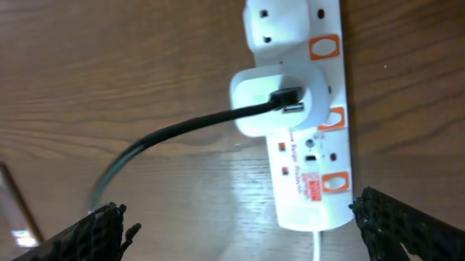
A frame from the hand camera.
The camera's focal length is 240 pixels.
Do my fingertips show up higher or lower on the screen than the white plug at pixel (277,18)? lower
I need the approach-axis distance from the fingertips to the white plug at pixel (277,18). approx. 119 mm
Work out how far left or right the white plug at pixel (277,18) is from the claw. right 34 mm
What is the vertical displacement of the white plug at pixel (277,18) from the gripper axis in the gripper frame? up 74 mm
